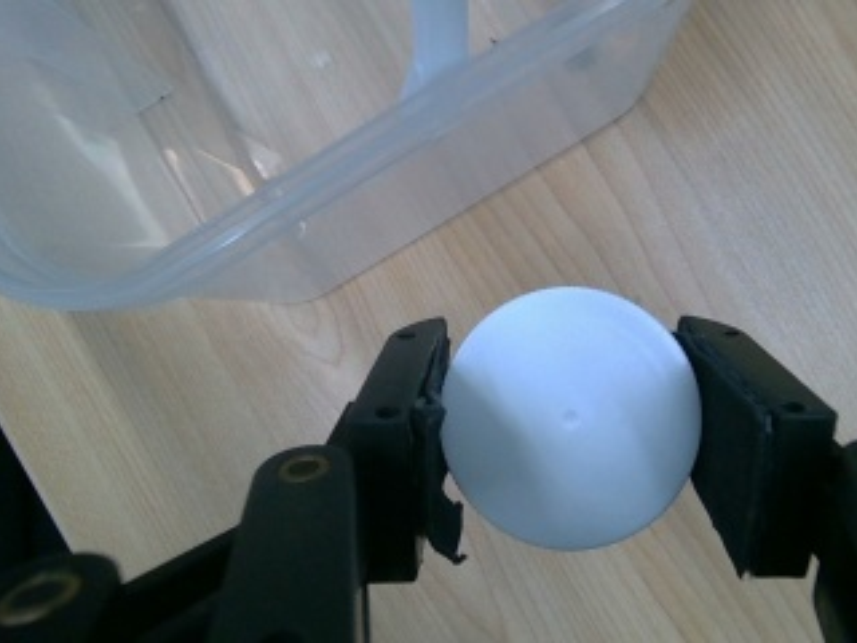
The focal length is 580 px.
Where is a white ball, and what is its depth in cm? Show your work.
Location: (571, 395)
Edge pixels: (571, 288), (571, 547)
Size in the image = 547 - 288 = 259 px
Physical size ~ 3.9 cm
Distance = focal length * physical size / size in the image = 580 * 3.9 / 259 = 8.7 cm
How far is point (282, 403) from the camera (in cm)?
20.8
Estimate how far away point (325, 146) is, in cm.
20.9
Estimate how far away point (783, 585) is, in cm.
20.4
